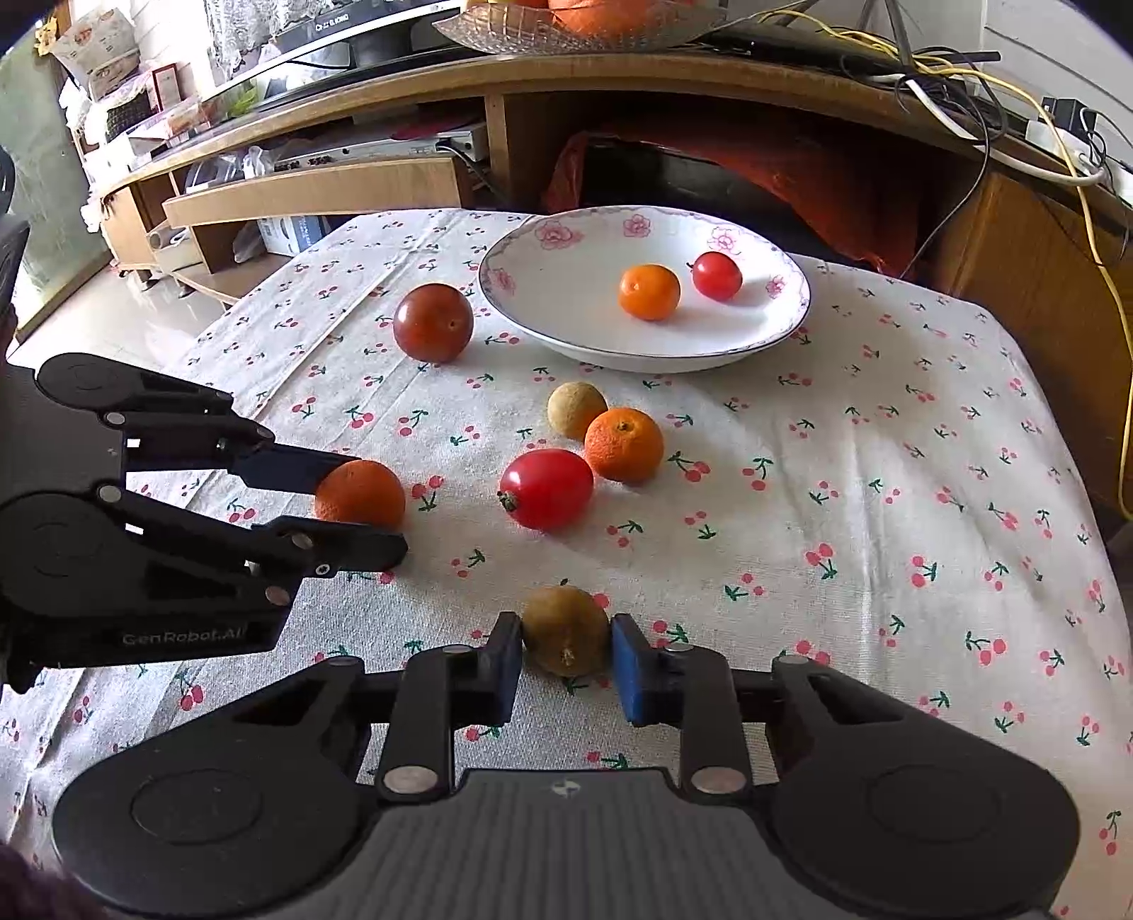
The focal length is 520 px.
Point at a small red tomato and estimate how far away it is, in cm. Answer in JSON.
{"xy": [544, 487], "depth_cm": 18.4}
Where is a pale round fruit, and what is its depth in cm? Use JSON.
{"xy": [576, 404], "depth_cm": 21.6}
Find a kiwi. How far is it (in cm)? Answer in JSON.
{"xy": [564, 621], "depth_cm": 13.4}
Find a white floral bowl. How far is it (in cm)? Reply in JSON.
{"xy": [552, 276], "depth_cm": 30.2}
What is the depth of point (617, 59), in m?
0.273
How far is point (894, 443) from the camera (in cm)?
21.4
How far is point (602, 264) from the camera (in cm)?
31.2
